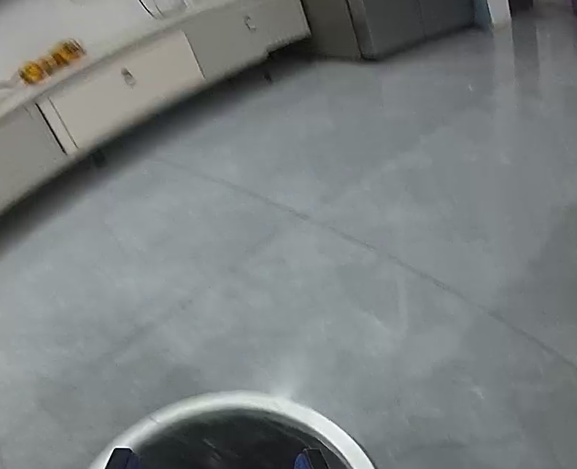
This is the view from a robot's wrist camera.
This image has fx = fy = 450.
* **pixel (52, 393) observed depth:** 73.6 centimetres
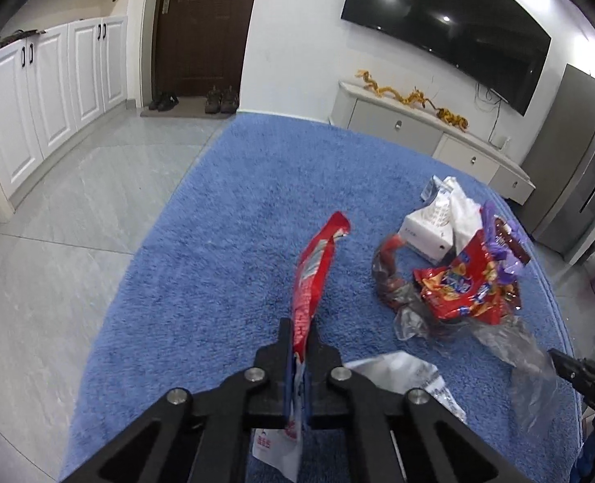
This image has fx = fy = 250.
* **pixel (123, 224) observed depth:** 80.0 centimetres
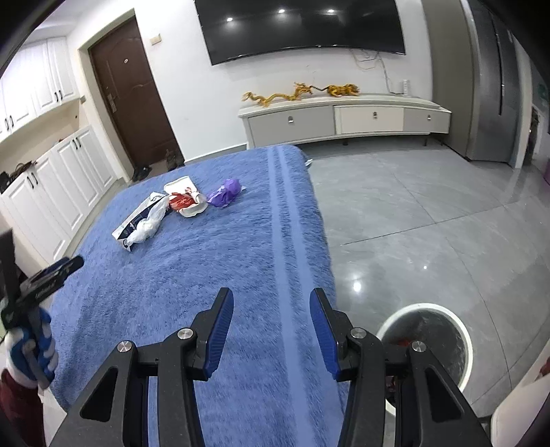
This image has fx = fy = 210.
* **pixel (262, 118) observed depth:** 122.7 centimetres
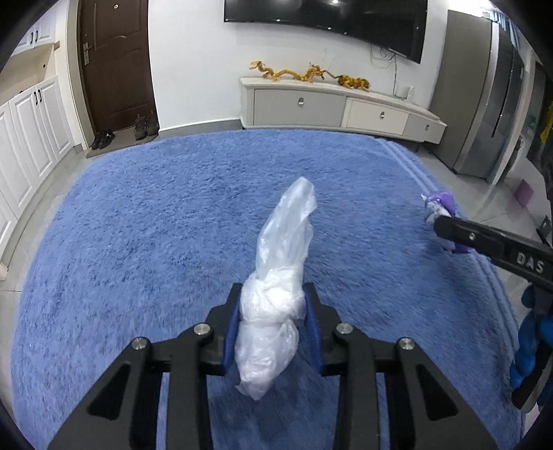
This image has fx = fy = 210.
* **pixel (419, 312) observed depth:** 13.1 centimetres
